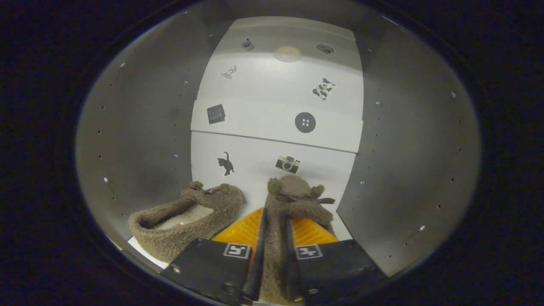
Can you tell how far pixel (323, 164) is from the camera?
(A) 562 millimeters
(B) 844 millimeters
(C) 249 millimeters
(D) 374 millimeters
C
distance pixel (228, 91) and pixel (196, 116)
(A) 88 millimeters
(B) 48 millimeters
A
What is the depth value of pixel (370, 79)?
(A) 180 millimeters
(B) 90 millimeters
A
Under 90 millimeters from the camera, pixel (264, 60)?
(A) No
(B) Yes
A
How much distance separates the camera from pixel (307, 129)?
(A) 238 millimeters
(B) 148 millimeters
A
